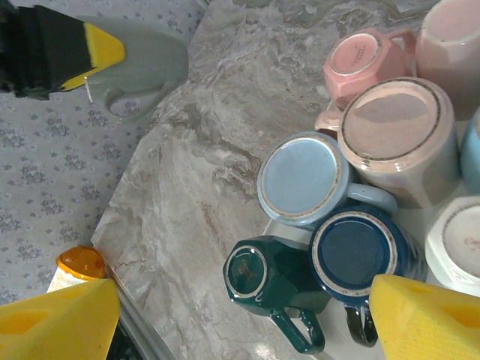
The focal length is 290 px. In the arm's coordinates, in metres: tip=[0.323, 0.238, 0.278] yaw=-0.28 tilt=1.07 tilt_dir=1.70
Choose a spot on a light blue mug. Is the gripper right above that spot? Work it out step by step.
Light blue mug: at (307, 179)
Going straight down, the gripper lands at: (406, 317)
Offset right in the image ≈ -0.043 m
Offset up in the image ≈ 0.126 m
Image right, in the arm's axes = (cos(yaw), sin(yaw)) = (cos(-0.28), sin(-0.28)) = (0.961, -0.276)
Image up, in the arm's axes = (-sin(yaw), cos(yaw)) = (0.276, 0.961)
Move = offset right × image right + offset up × image up = -0.043 × (0.961, -0.276) + 0.126 × (0.276, 0.961) = (-0.007, 0.133) m
Goal = tip + move = (0.323, 0.238) + (-0.007, 0.133) = (0.316, 0.371) m
Length of the move = √((-0.007)² + 0.133²) = 0.133 m
Lined up (within 0.02 m)? 0.133 ≥ 0.02, so no
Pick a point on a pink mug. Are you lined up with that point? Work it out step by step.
Pink mug: at (367, 58)
Going straight down, the gripper lands at: (406, 317)
Offset right in the image ≈ 0.045 m, after correcting for the viewing angle (in raw pixels, the point is left of the landing spot)
Offset up in the image ≈ 0.210 m
Image right, in the arm's axes = (cos(yaw), sin(yaw)) = (cos(-0.28), sin(-0.28)) = (0.961, -0.276)
Image up, in the arm's axes = (-sin(yaw), cos(yaw)) = (0.276, 0.961)
Move = offset right × image right + offset up × image up = 0.045 × (0.961, -0.276) + 0.210 × (0.276, 0.961) = (0.101, 0.189) m
Goal = tip + move = (0.323, 0.238) + (0.101, 0.189) = (0.424, 0.427) m
Length of the move = √(0.101² + 0.189²) = 0.214 m
Lined up (within 0.02 m)? 0.214 ≥ 0.02, so no
